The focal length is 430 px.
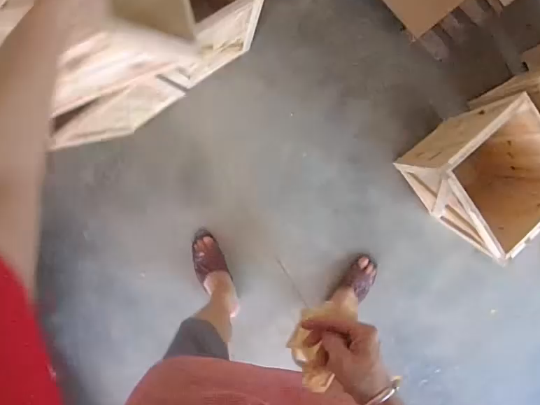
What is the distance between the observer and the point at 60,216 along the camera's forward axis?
1.15m

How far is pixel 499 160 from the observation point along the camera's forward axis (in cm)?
97.1

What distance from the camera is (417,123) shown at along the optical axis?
116.0 centimetres

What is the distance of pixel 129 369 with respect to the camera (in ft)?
3.92

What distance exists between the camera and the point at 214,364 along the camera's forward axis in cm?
73.0

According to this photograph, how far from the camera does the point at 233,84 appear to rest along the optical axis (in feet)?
3.87

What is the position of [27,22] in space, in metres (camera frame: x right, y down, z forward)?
(-0.216, -0.152, 0.311)

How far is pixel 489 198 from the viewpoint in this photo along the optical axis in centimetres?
100.0

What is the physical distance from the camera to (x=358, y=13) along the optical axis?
1.13m

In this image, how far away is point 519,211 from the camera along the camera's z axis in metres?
0.85
